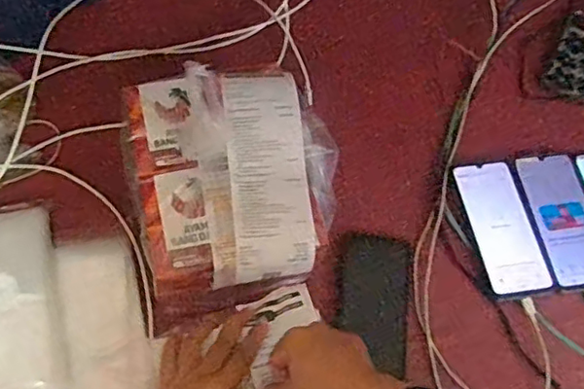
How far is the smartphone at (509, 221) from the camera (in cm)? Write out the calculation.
Edge pixels: (478, 165), (526, 296)
Physical size across the view ≈ 16.4 cm
Size in the image = sqrt((526 - 478)^2 + (296 - 165)^2) = 140 px
Focal length ≈ 590 px
Distance from the camera = focal length * physical size / size in the image = 590 * 16.4 / 140 = 69.1 cm
